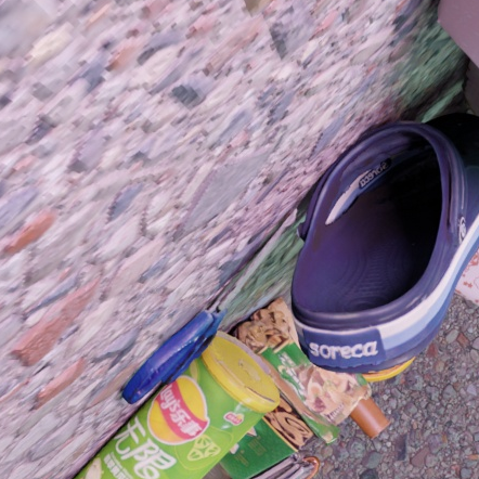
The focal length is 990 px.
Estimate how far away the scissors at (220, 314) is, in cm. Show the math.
Opposite edges: (301, 219), (125, 401)
True span across the line of sight ≈ 16.3 cm
Span in pixels = √((301 - 125)² + (401 - 219)²) = 253 px
Depth = focal length × true span / span in pixels = 990 × 16.3 / 253 = 63.8 cm
